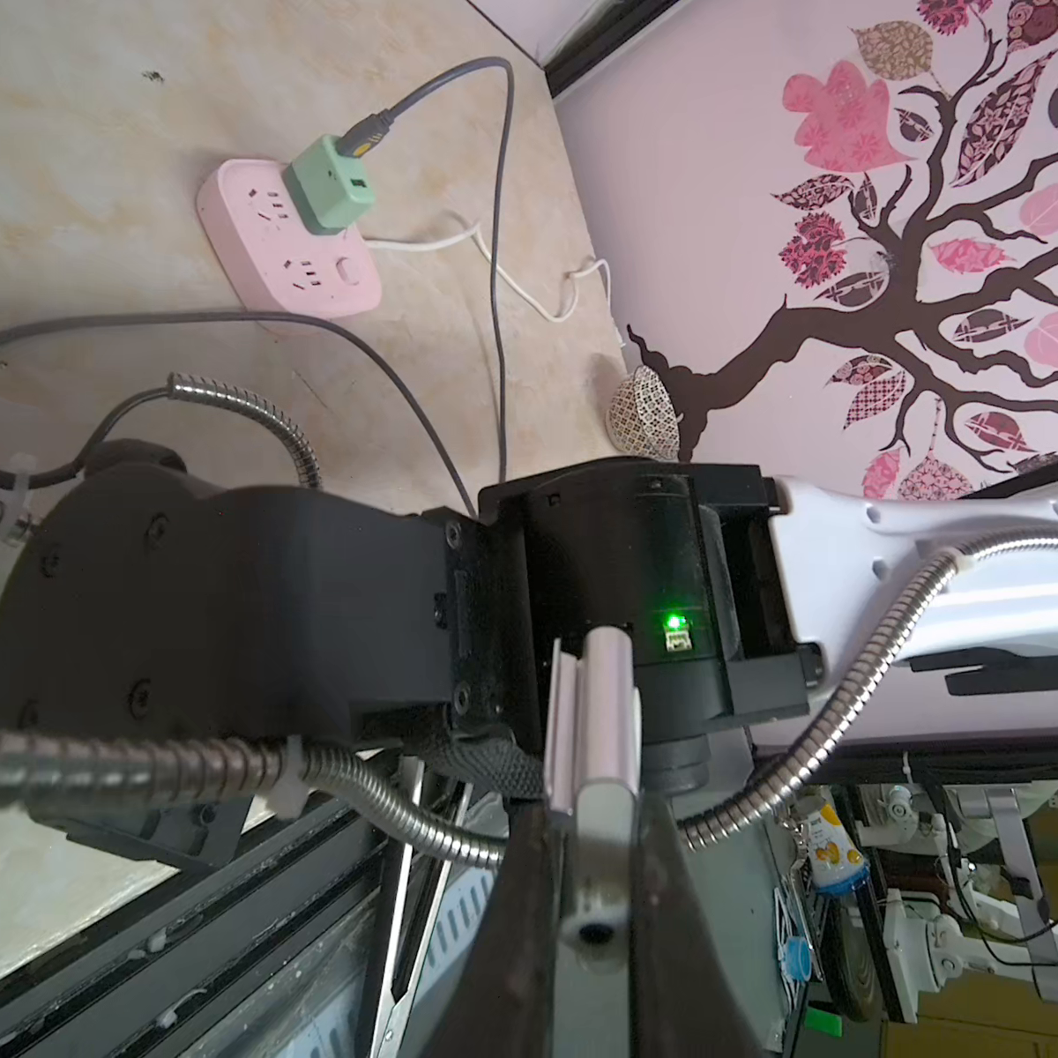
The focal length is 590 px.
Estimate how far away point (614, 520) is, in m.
0.156
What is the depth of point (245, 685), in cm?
9.4
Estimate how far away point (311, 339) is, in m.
0.401
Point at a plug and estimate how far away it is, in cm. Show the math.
Pixel: (330, 185)
Edge pixels: (299, 214), (360, 159)
Size in pixels = √((360 - 299)² + (214 - 159)²) = 82 px
True size ≈ 5.1 cm
Depth = focal length × true size / size in pixels = 590 × 5.1 / 82 = 36.7 cm
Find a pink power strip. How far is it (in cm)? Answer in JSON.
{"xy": [288, 270], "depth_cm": 36.3}
